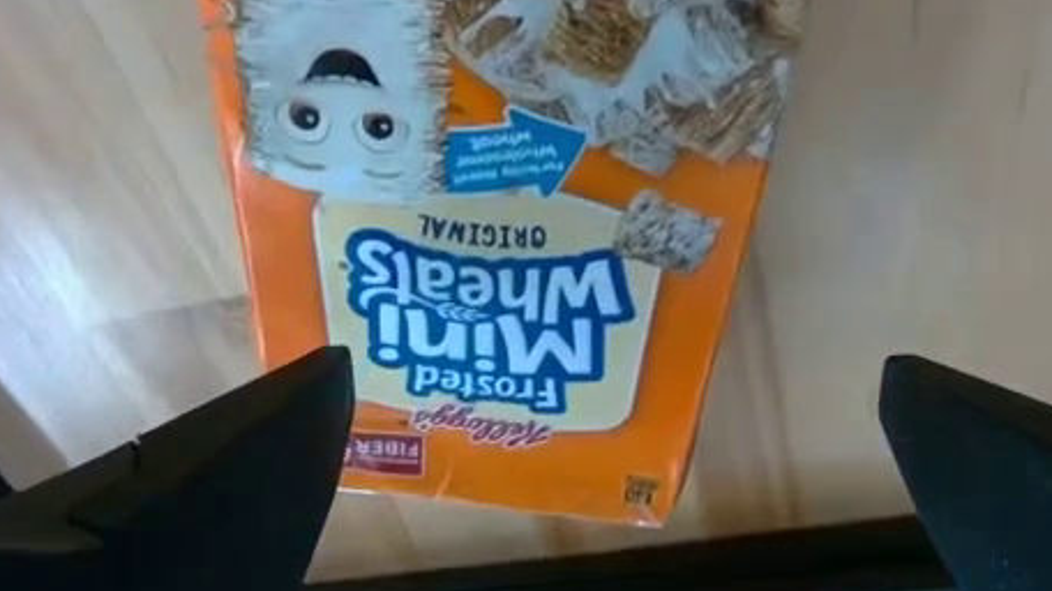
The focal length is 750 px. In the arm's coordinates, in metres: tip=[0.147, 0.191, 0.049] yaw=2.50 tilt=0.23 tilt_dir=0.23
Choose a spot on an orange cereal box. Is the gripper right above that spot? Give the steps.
Orange cereal box: at (511, 176)
Spot straight below the gripper: (627, 334)
Gap right in the picture ≈ -0.017 m
Gap up in the picture ≈ 0.028 m
Picture right, in the arm's axes = (cos(yaw), sin(yaw)) = (cos(2.50), sin(2.50)) = (-0.801, 0.598)
Picture up, in the arm's axes = (-sin(yaw), cos(yaw)) = (-0.598, -0.801)
Move = gap right × picture right + gap up × picture up = -0.017 × (-0.801, 0.598) + 0.028 × (-0.598, -0.801) = (-0.003, -0.033) m
New position = tip + move = (0.147, 0.191) + (-0.003, -0.033) = (0.144, 0.158) m
Length of the move = √((-0.003)² + (-0.033)²) = 0.033 m
Lined up (within 0.02 m)? 0.033 ≥ 0.02, so no
